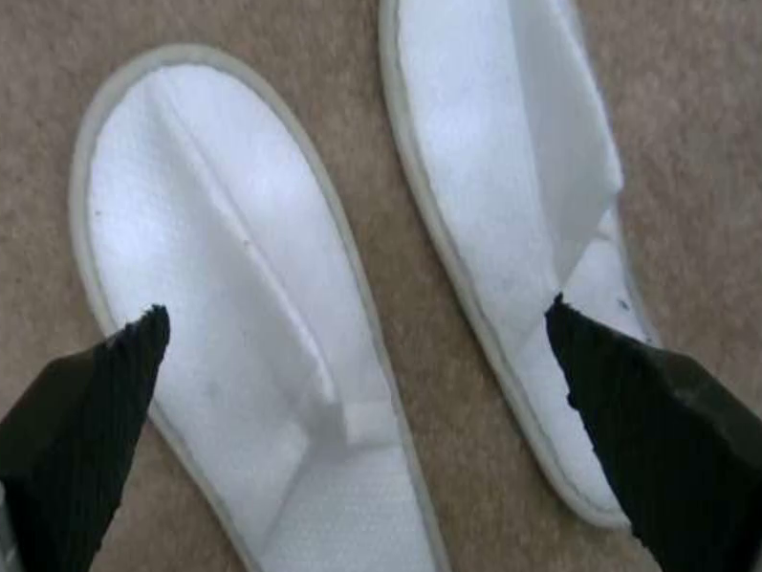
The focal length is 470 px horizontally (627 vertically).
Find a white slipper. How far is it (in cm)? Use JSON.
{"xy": [509, 153], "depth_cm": 21.0}
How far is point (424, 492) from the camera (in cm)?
22.6
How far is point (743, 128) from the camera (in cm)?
26.7
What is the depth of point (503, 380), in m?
0.24
